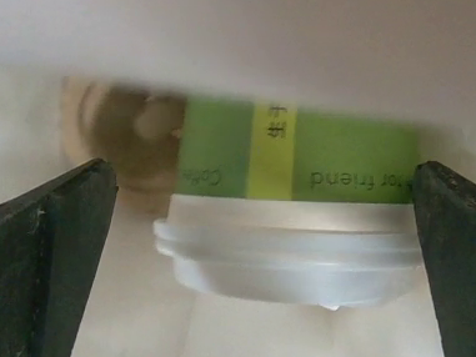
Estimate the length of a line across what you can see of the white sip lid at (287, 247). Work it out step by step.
Real size ≈ 2.5 cm
Edges: (285, 303), (289, 202)
Size in pixels = √((289 − 285)² + (303 − 202)²) = 101 px
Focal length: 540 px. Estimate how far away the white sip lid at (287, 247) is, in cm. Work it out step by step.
Distance from the camera = focal length × real size ÷ size in pixels = 540 × 2.5 ÷ 101 = 13.4 cm
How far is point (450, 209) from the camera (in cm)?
11.4
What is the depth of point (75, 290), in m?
0.121
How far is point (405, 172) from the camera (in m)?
0.141
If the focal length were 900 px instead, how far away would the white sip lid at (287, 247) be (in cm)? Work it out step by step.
Distance from the camera = focal length × real size ÷ size in pixels = 900 × 2.5 ÷ 101 = 22.3 cm
